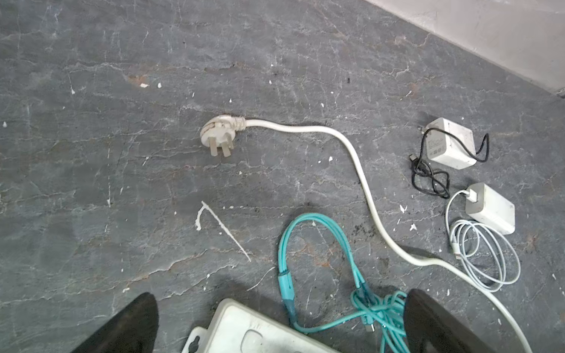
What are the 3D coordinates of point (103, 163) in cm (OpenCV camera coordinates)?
(-15.7, -1.1, 22.1)

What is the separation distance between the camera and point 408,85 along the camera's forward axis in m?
0.40

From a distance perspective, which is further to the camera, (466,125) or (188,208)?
(466,125)

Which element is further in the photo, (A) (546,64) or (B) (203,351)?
(A) (546,64)

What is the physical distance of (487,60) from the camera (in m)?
0.54

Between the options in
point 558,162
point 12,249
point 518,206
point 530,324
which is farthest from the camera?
point 558,162

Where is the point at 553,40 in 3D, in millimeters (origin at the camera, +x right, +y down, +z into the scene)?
(539, -252, 491)

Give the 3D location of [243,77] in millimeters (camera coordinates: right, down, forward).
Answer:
(-46, -110, 294)

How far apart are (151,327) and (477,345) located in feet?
0.33

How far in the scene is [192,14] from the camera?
294 millimetres

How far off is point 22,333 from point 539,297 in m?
0.57

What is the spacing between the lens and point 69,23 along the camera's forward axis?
0.24 m

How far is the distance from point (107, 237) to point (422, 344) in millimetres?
225

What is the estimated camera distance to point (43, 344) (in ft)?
0.59

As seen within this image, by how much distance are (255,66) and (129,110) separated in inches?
5.85

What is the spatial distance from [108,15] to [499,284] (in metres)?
0.55

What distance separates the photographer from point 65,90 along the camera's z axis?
226mm

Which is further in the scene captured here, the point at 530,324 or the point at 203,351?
the point at 530,324

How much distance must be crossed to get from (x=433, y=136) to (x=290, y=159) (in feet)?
0.73

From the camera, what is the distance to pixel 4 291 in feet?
0.59

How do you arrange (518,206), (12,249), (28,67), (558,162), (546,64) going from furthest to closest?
(546,64) → (558,162) → (518,206) → (28,67) → (12,249)

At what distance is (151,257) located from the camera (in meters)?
0.21

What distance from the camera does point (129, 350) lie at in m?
0.08
